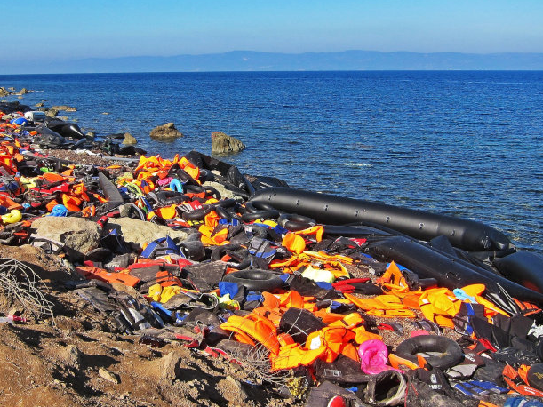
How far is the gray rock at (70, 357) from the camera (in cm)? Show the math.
Endpoints: (72, 344), (72, 365)
Physical size ≈ 14.1 cm
Size in the image = 365 − 344 = 21 px
Focal length ≈ 490 px
Depth = focal length × physical size ÷ size in the image = 490 × 14.1 ÷ 21 = 329.0 cm
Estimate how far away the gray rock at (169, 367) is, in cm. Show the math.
Endpoints: (174, 350), (165, 382)
Physical size ≈ 22.7 cm
Size in the image = √((174 − 165)² + (382 − 350)²) = 33 px
Depth = focal length × physical size ÷ size in the image = 490 × 22.7 ÷ 33 = 337.1 cm
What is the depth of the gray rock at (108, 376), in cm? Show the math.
Endpoints: (98, 371), (119, 381)
Physical size ≈ 15.7 cm
Size in the image = √((119 − 98)² + (381 − 371)²) = 23 px
Depth = focal length × physical size ÷ size in the image = 490 × 15.7 ÷ 23 = 334.5 cm
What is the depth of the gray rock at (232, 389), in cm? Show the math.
Endpoints: (225, 376), (246, 402)
Physical size ≈ 23.9 cm
Size in the image = √((246 − 225)² + (402 − 376)²) = 33 px
Depth = focal length × physical size ÷ size in the image = 490 × 23.9 ÷ 33 = 354.9 cm
